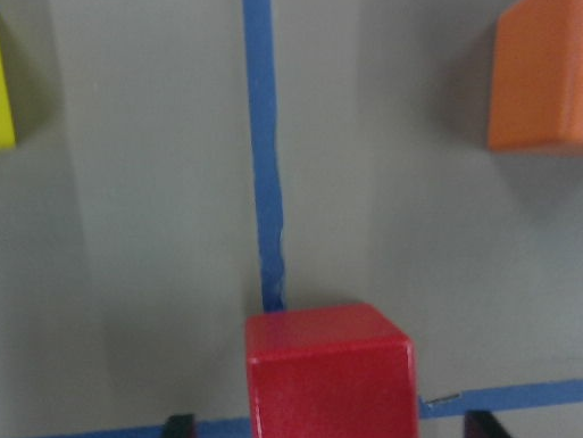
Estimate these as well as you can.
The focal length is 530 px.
[INFO] the red block at pixel (332, 388) position wrt fingertips: right by 0.001 meters, then up by 0.016 meters, then back by 0.005 meters
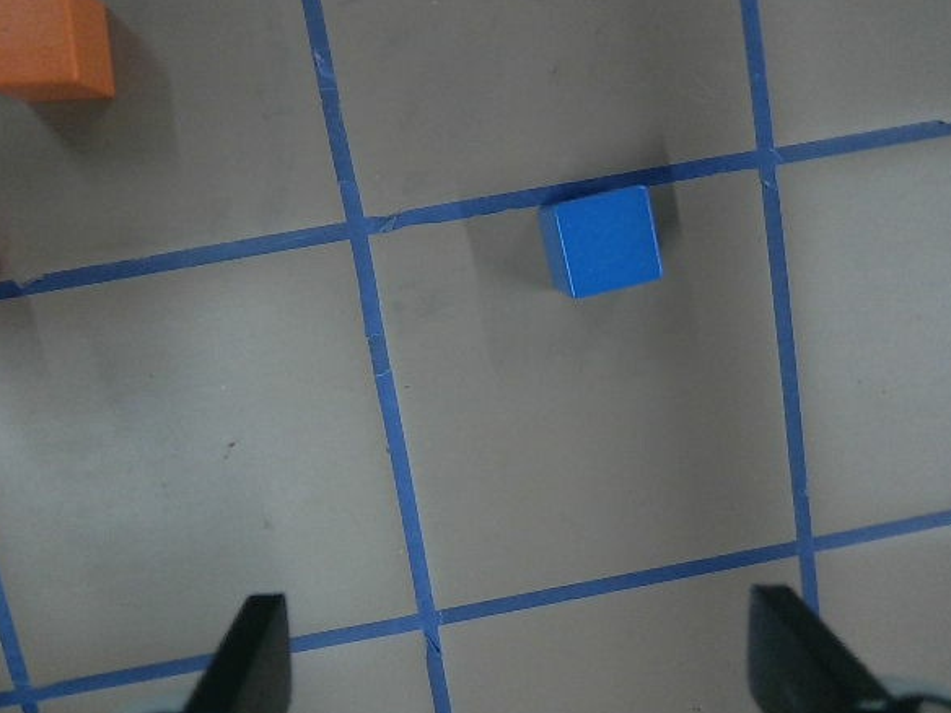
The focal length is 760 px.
[INFO] the blue block at pixel (601, 236) position wrt fingertips: right by 0.061 meters, then up by 0.082 meters, then forward by 0.237 meters
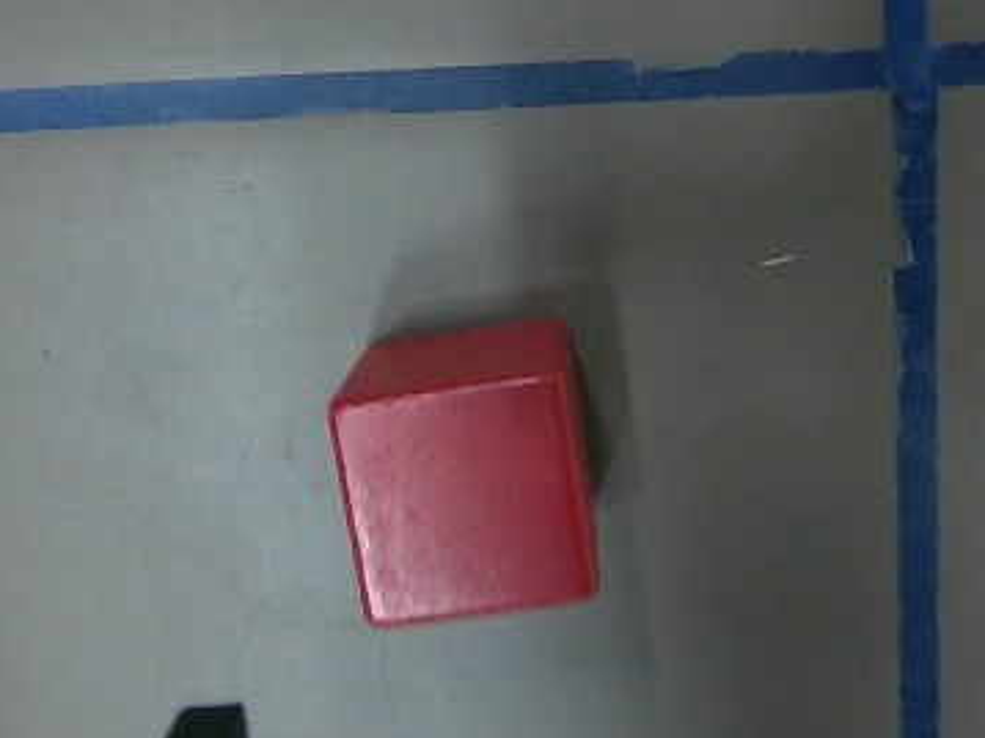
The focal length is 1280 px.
[INFO] the red block at pixel (458, 428) position wrt fingertips: left by 0.028 meters, then up by 0.015 meters, then forward by 0.096 meters
